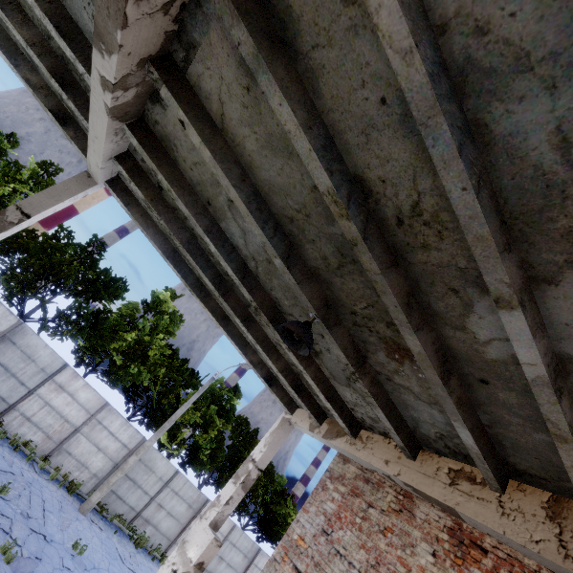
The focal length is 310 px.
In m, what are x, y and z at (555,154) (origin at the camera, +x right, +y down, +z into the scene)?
(1.69, -0.83, 1.96)

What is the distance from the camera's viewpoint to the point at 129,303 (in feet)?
68.0

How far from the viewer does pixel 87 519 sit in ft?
47.3

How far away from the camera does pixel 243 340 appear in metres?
7.15

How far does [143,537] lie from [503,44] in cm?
2396

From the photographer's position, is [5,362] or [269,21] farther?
[5,362]

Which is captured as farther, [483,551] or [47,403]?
[47,403]

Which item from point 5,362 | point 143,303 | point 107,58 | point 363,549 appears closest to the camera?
point 107,58

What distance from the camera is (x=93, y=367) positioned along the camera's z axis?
19.9m

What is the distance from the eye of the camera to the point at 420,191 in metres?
2.60

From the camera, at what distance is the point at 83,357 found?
19291 millimetres

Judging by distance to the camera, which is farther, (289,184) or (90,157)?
(90,157)

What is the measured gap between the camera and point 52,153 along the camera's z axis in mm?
71470

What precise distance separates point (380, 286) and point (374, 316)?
2.93 ft

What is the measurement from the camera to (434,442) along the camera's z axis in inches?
196

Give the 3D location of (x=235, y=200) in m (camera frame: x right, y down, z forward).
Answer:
(-0.62, -1.05, 3.70)

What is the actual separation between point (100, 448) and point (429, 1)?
21.2 m

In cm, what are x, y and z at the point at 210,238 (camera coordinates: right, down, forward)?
(-117, -74, 471)

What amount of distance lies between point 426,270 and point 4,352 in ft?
63.0

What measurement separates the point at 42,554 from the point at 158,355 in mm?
13014

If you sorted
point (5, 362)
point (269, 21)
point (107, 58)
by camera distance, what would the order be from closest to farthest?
1. point (269, 21)
2. point (107, 58)
3. point (5, 362)

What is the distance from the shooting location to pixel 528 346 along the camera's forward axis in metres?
2.58

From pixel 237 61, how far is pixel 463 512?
6.13 m
